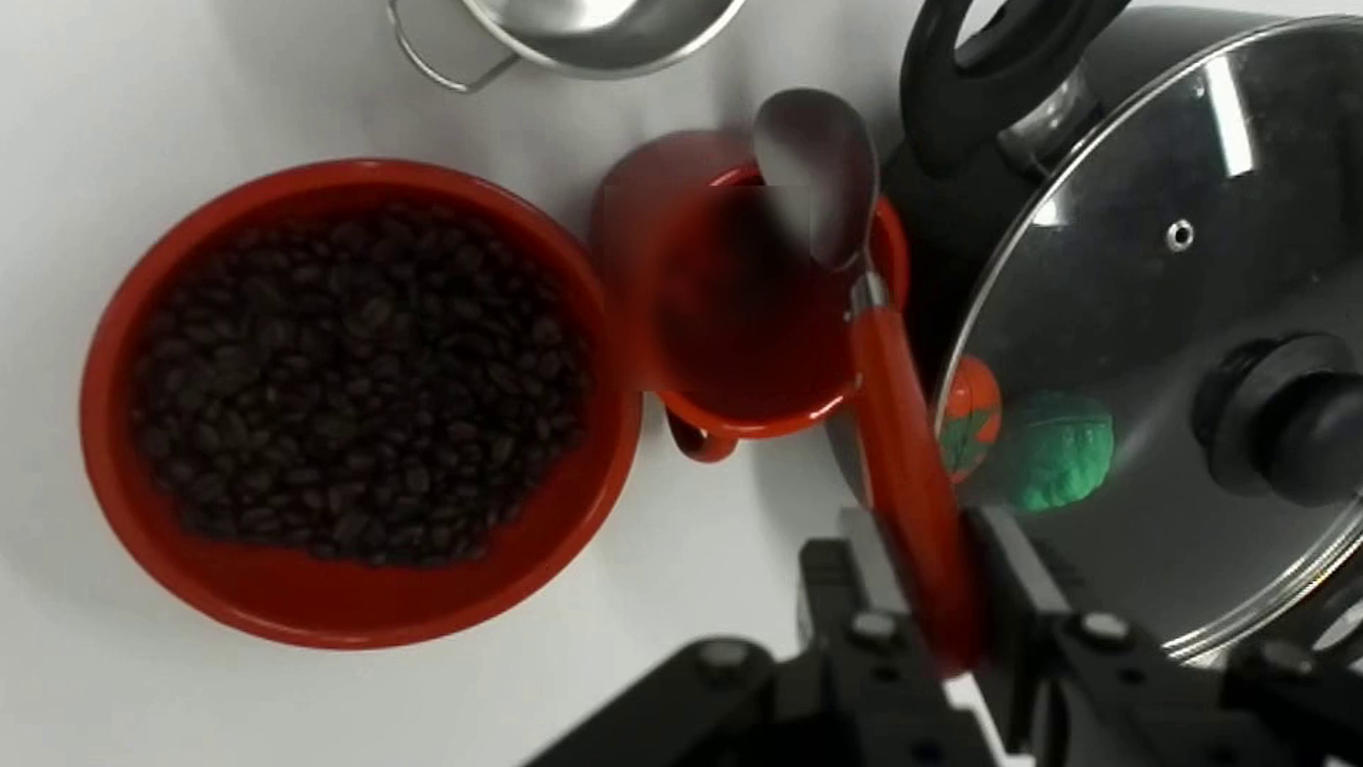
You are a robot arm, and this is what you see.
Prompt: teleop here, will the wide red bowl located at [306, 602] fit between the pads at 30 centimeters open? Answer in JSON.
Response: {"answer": true}

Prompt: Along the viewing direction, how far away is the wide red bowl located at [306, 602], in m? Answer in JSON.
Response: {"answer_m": 0.336}

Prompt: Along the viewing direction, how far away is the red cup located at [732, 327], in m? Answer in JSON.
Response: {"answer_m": 0.344}

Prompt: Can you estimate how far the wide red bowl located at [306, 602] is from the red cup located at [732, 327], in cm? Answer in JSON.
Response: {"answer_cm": 16.3}

